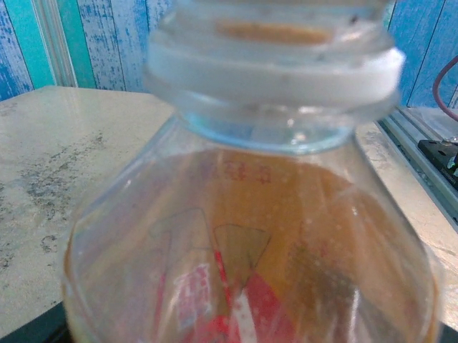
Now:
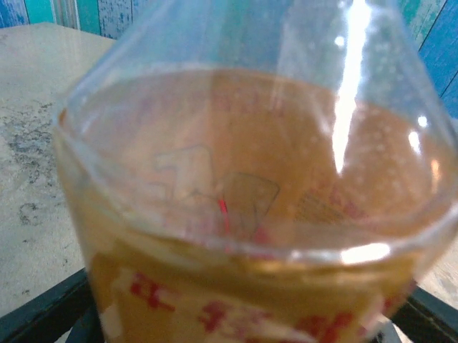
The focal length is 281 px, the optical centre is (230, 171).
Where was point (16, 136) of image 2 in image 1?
[32, 185]
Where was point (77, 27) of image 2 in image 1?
[75, 85]
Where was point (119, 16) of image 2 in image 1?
[111, 69]
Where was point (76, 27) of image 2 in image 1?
[74, 85]
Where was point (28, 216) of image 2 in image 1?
[50, 246]
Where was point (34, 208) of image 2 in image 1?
[54, 238]
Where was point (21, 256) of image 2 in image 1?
[47, 276]
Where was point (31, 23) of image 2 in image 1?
[35, 89]
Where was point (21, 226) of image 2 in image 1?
[44, 254]
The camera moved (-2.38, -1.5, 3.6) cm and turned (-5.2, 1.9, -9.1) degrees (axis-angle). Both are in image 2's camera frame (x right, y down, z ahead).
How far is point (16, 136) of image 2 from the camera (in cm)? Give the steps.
In image 1: (32, 185)
Lens distortion: small
Without the rotation = (32, 185) rotated by (5.2, -1.9, 9.1) degrees = (19, 126)
Parallax in y = 126 - 136 = -10 px
Pixels from centre = 126 - 171 = -45 px
Depth = (focal length * move down - pixels from centre * move ahead) / parallax = (281 * (-1.5) - (-45) * 3.6) / (-10) = (-421.5 - (-162)) / (-10) = -259.5 / (-10) = 25.9 cm
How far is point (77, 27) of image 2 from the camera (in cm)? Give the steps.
In image 1: (75, 85)
Lens distortion: small
Without the rotation = (75, 85) rotated by (5.2, -1.9, 9.1) degrees = (75, 28)
Parallax in x = 75 - 77 = -2 px, too small to triangulate
Depth by eye ~ 62.6 cm
